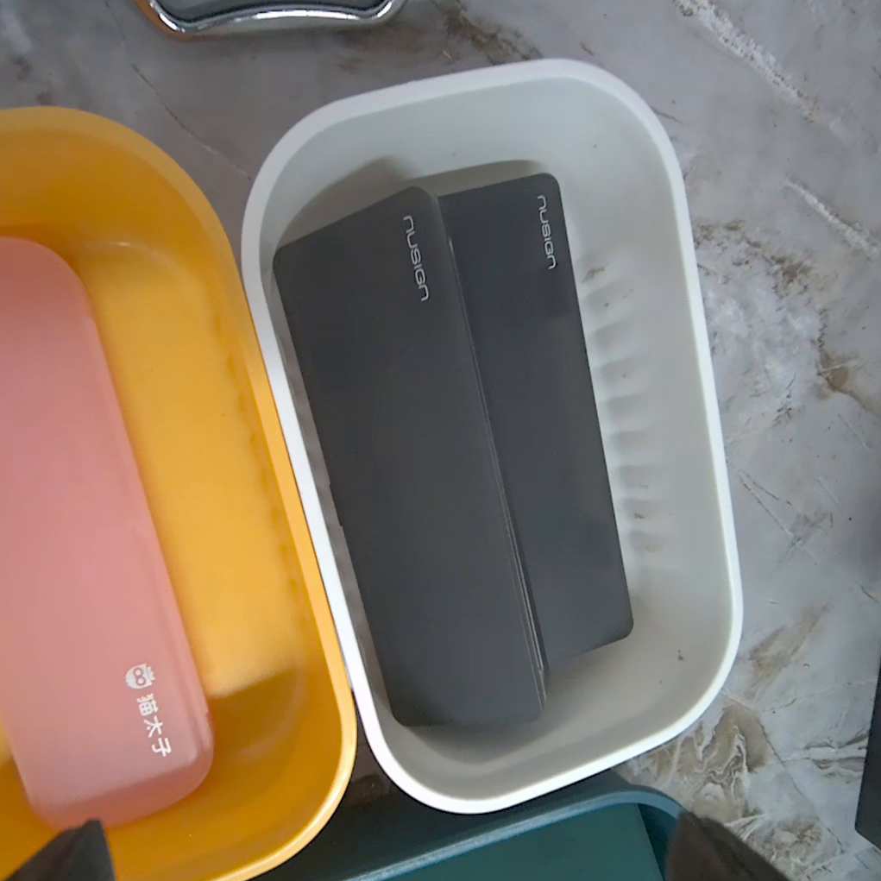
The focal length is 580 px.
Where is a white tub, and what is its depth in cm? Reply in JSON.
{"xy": [512, 120], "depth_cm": 20.8}
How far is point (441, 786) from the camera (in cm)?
22.7
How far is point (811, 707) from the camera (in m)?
0.341
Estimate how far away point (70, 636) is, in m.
0.227
